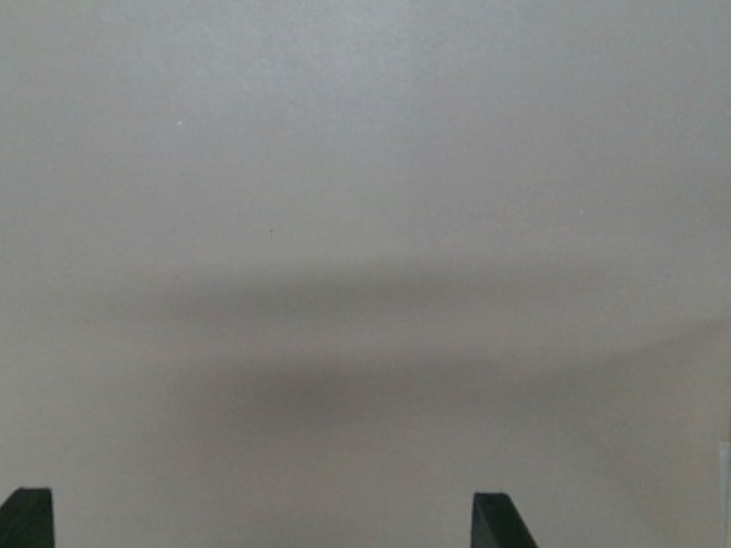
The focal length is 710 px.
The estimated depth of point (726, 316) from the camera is 57.5 cm.
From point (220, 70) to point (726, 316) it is 43.6 cm.
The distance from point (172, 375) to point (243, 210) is 14.9 cm.
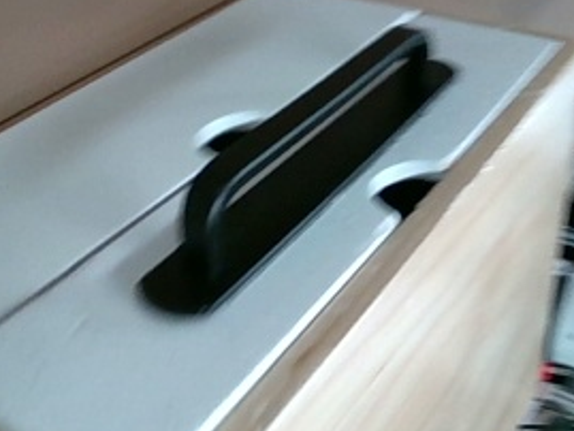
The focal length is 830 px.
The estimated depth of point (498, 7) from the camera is 95.9 cm.
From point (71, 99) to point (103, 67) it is 4.5 cm.
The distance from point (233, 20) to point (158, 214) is 19.2 cm.
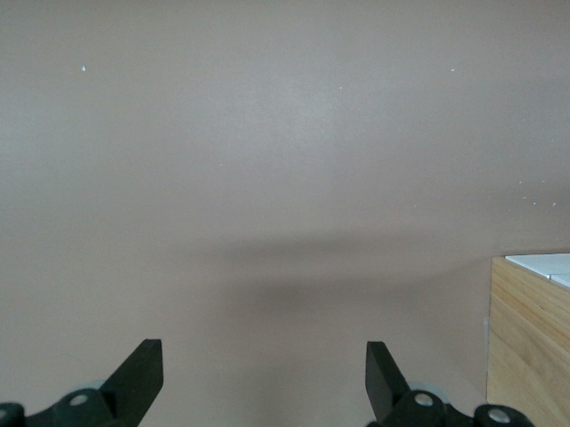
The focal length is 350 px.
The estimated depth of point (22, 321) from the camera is 61.0 cm.
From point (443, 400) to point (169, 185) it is 59.4 cm.
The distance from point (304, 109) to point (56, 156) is 40.9 cm.
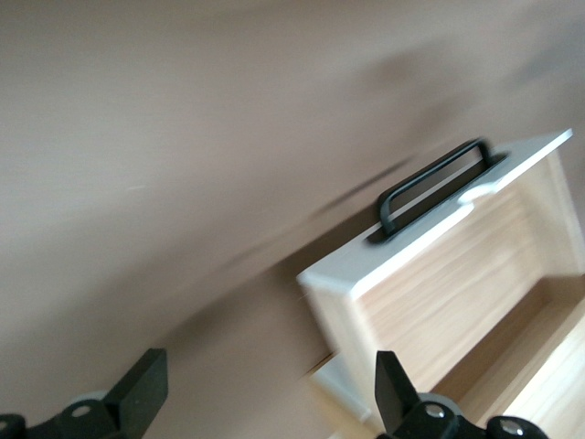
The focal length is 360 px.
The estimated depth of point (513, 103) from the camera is 62.5 cm.
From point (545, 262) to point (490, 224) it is 10.5 cm.
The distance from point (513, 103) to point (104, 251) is 68.2 cm.
